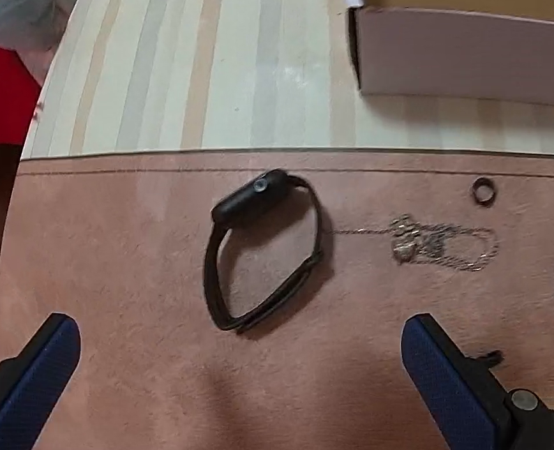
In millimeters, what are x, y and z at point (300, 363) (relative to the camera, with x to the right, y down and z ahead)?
(12, 66, 179)

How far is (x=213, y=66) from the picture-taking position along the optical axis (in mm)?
217

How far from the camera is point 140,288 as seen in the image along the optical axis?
0.20 meters

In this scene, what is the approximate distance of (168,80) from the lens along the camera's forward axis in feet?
0.73

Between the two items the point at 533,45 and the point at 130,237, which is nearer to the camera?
the point at 533,45

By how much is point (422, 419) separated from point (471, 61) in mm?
164

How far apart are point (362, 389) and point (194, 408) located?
8.5cm

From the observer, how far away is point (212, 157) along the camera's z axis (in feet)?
0.68

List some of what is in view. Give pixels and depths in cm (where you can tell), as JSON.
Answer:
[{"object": "pink mat", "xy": [299, 408], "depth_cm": 17.5}, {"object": "empty white cardboard box", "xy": [522, 69], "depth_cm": 14.5}, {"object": "thin chain necklace", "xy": [439, 244]}, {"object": "striped cloth", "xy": [211, 25], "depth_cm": 22.3}, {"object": "black smartwatch", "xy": [264, 258], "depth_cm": 19.1}, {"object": "dark ring", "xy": [486, 191]}]

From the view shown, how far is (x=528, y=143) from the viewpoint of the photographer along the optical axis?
0.17 metres

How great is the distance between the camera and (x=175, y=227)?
204 millimetres

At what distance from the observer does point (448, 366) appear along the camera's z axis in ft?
0.28

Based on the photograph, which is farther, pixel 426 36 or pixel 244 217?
pixel 244 217

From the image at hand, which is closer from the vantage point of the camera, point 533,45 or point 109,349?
point 533,45

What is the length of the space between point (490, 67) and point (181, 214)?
0.564 feet

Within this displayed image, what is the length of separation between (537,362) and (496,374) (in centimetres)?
2.3

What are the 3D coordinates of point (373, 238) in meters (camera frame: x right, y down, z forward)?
(0.046, 0.007, 0.182)

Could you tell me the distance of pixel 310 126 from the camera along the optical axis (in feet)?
0.65
